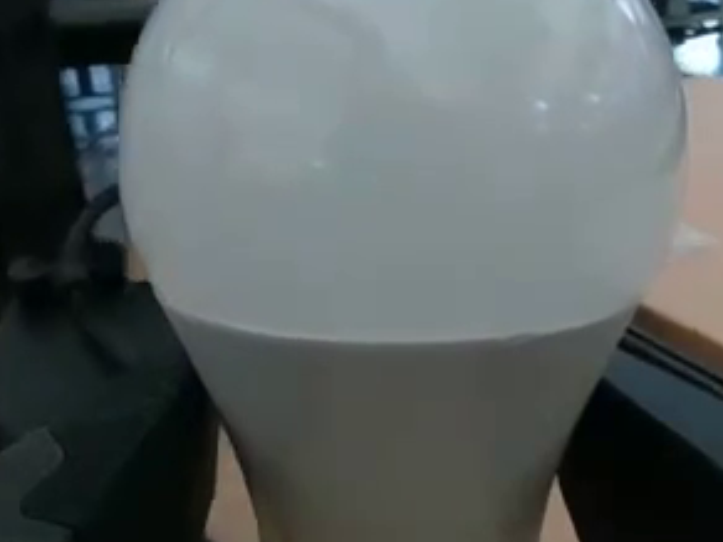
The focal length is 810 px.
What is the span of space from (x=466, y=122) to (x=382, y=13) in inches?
0.45

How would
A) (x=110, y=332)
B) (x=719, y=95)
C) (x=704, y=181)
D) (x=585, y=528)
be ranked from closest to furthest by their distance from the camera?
(x=585, y=528), (x=110, y=332), (x=704, y=181), (x=719, y=95)

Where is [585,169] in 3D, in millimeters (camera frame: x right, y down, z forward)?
(18, -9, 68)

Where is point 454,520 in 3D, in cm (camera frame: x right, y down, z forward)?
(0.9, 2.5, 8.3)

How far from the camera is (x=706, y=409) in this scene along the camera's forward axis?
0.083 m

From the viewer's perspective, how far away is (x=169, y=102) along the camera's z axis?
0.231ft

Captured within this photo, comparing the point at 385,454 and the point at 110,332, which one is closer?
the point at 385,454

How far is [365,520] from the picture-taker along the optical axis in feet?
0.270

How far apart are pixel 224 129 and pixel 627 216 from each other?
36 mm

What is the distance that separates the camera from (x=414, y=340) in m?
0.069

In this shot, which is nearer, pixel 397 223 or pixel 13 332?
pixel 397 223

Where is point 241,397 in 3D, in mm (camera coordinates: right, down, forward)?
(-12, 12, 79)

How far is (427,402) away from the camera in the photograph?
0.073 m

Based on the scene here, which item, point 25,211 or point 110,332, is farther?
point 25,211

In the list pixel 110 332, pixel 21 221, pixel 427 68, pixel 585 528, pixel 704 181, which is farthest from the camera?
pixel 704 181

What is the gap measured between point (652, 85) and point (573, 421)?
0.115 ft

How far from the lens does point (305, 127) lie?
6.6 cm

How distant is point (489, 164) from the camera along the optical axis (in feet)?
0.216

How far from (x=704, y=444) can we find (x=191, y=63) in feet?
0.186

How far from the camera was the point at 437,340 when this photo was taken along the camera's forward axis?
0.069m

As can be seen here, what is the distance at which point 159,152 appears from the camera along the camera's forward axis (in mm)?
72

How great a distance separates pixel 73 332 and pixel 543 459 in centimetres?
18.1
